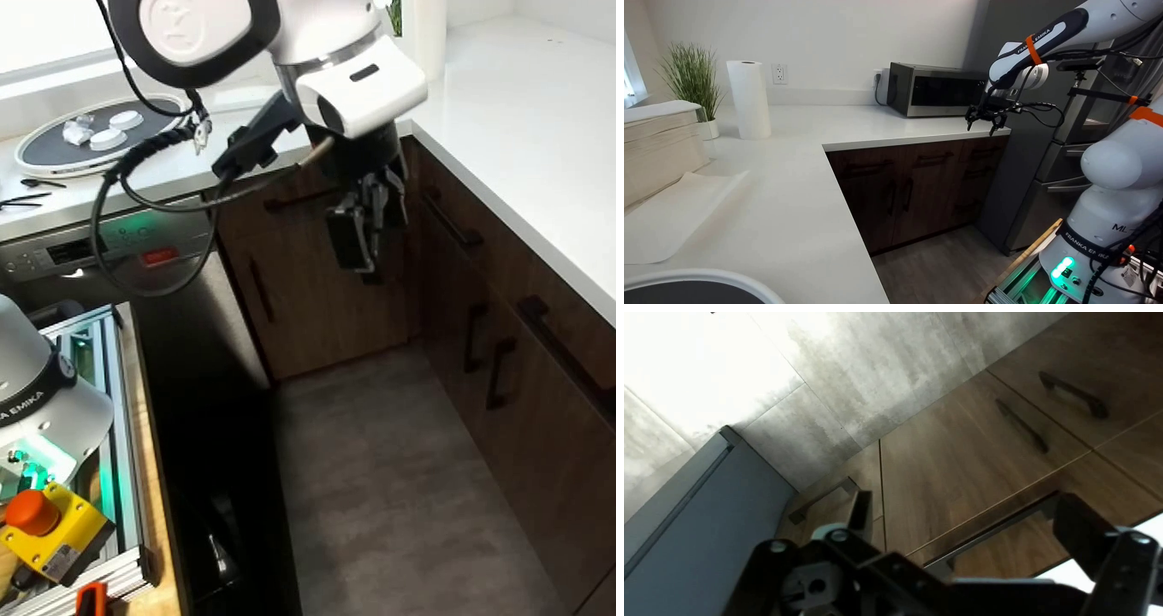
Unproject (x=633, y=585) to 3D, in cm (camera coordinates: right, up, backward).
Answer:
(-47.1, -22.0, -62.2)

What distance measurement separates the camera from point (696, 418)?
1136 millimetres

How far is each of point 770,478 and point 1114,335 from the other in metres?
1.055

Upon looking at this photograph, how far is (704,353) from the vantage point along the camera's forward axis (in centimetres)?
104.2

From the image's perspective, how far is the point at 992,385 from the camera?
0.909 meters

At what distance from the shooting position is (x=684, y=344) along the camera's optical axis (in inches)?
40.48

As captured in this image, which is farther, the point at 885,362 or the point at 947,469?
the point at 885,362

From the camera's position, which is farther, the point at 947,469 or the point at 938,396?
the point at 938,396

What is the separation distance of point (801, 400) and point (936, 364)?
0.451 m

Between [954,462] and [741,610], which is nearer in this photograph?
[741,610]

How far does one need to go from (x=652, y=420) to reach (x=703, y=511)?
19.52 inches

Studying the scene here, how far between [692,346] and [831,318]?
425mm

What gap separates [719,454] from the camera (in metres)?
1.025

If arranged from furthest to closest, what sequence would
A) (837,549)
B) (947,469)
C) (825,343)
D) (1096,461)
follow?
(825,343) → (947,469) → (1096,461) → (837,549)

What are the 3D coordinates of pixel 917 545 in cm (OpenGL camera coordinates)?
(4.2, -14.1, -58.6)

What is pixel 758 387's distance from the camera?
1.099 metres

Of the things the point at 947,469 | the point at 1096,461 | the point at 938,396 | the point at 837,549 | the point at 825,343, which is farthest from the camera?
the point at 938,396

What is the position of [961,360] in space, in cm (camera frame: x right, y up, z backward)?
(21.8, 33.2, -109.6)

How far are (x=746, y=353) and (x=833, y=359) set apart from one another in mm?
263

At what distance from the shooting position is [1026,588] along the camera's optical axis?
93 millimetres

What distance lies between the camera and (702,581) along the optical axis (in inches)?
29.03

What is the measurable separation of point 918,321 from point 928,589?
1.059 m

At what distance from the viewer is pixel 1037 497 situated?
0.511 metres
